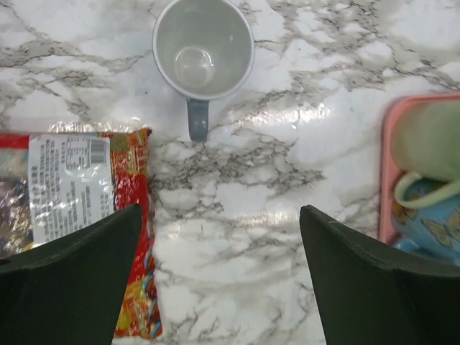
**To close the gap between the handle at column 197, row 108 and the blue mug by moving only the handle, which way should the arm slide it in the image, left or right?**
right

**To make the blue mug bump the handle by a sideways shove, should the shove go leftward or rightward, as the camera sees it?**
leftward

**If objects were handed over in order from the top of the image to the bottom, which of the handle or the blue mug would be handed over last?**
the blue mug

